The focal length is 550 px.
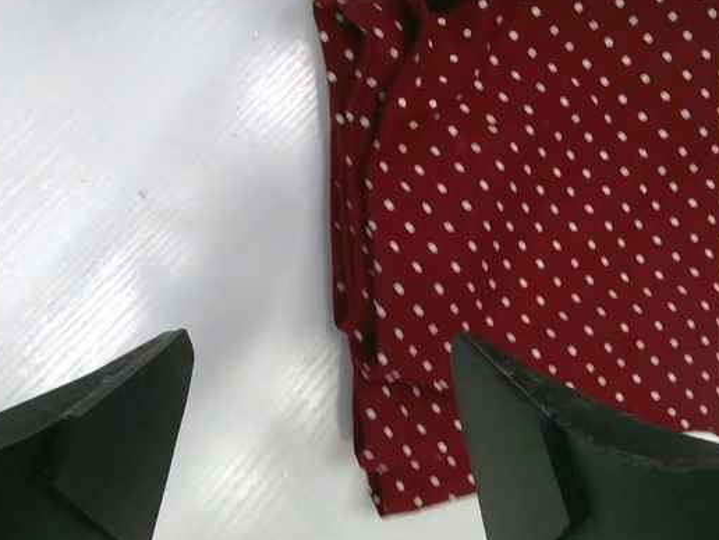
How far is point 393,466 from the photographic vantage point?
0.230 metres

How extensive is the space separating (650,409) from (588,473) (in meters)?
0.218

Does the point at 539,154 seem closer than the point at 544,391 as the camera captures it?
No

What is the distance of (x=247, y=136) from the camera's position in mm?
221

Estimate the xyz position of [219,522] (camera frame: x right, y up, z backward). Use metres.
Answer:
(-0.060, -0.108, -0.227)

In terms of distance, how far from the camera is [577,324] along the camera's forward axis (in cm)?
24.9

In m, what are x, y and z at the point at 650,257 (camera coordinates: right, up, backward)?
(0.136, 0.006, -0.259)

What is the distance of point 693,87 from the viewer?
10.09 inches

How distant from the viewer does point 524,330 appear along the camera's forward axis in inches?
9.46

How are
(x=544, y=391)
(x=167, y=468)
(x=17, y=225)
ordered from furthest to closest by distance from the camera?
(x=17, y=225)
(x=167, y=468)
(x=544, y=391)

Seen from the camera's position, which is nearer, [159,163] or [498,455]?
[498,455]

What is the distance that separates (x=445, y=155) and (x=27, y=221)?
16.5 centimetres

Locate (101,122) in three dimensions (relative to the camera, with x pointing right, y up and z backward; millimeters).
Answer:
(-99, 57, -206)

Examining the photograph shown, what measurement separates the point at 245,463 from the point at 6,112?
16.7 centimetres

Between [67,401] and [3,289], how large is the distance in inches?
5.36

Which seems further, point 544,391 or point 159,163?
point 159,163

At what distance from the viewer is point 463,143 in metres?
0.228

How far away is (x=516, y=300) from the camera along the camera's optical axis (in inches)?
9.48

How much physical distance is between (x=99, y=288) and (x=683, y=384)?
0.266 m

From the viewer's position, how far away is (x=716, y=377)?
26.6 cm

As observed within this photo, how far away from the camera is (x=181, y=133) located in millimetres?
214

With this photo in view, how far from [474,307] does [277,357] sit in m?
0.085

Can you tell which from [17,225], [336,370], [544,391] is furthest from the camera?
[336,370]
